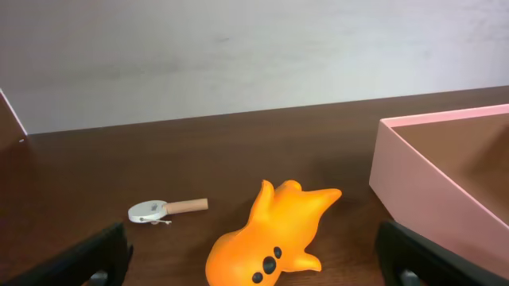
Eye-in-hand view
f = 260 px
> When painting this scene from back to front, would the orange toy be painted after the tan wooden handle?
yes
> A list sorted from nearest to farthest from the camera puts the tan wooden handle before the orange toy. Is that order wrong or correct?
wrong
